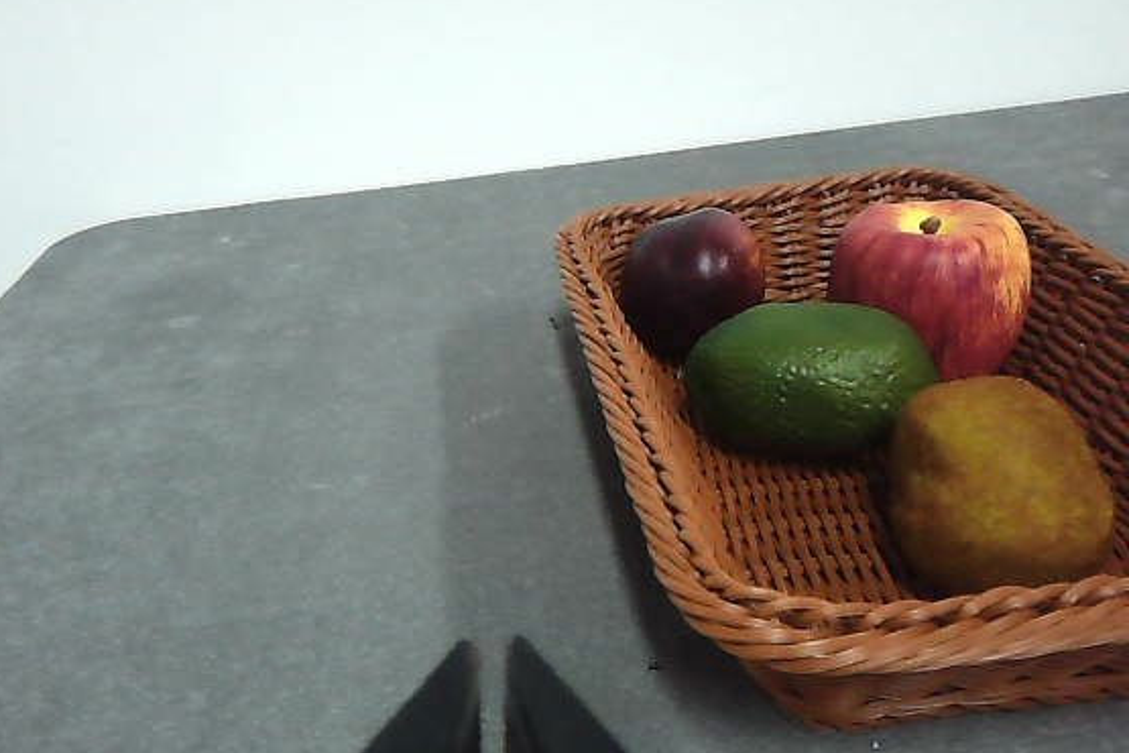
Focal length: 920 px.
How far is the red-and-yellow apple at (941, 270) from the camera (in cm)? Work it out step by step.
Physical size: about 7.0 cm
Opposite edges: (861, 213), (1021, 328)
Size in the image = sqrt((1021 - 861)^2 + (328 - 213)^2) = 197 px
Distance from the camera = focal length * physical size / size in the image = 920 * 7.0 / 197 = 32.7 cm
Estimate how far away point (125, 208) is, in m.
0.696
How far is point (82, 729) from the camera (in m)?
0.280
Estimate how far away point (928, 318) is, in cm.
33.1
